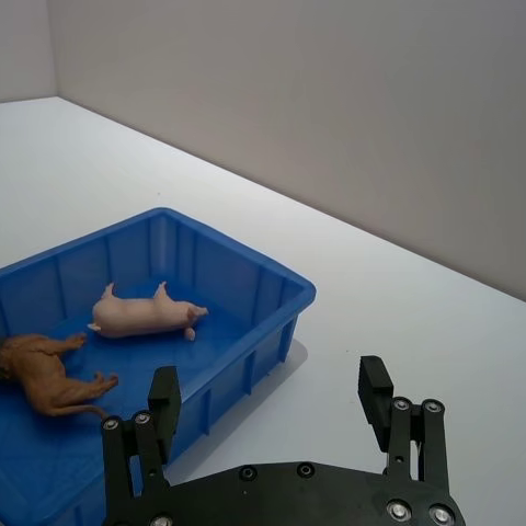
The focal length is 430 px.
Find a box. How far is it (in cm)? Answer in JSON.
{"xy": [238, 275], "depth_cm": 38.1}
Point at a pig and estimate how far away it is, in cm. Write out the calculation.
Position in the image: (150, 313)
Edges: (94, 308), (208, 312)
Apparent size = sqrt((208 - 94)^2 + (312 - 308)^2) = 114 px
True size: about 9.5 cm
Distance = focal length * true size / apparent size = 430 * 9.5 / 114 = 35.8 cm
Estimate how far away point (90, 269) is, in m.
0.36
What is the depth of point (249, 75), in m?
0.61
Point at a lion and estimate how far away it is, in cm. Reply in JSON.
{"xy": [41, 374], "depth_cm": 28.2}
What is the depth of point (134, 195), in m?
0.58
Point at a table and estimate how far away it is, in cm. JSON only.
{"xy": [270, 400], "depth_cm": 33.3}
